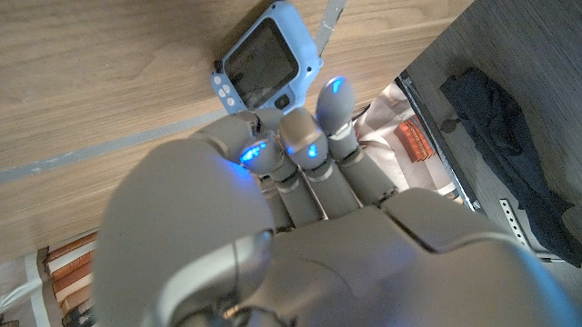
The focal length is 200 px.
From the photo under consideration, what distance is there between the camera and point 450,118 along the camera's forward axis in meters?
1.804

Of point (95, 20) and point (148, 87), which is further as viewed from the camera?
point (148, 87)

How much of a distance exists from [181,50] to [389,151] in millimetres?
574

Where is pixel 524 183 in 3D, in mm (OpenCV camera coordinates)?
(1663, 98, 1415)

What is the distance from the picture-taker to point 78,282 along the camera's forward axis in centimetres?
35.7

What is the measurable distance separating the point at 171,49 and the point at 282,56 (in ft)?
0.247

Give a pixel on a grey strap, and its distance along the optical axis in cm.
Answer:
[331, 16], 17.2 cm

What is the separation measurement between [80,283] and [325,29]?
1.739 feet

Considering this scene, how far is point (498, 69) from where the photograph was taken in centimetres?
133.9

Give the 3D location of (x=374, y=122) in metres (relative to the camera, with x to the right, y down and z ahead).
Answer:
(0.248, -0.121, 0.571)

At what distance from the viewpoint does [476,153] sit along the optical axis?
5.639 feet

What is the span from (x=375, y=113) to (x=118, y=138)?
56.5cm

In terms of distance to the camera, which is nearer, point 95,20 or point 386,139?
point 95,20

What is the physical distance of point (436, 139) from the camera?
6.401 ft

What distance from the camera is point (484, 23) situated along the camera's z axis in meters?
1.314

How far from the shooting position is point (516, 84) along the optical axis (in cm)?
128.5

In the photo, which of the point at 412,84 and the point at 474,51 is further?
the point at 412,84

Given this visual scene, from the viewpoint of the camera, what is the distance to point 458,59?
5.037ft
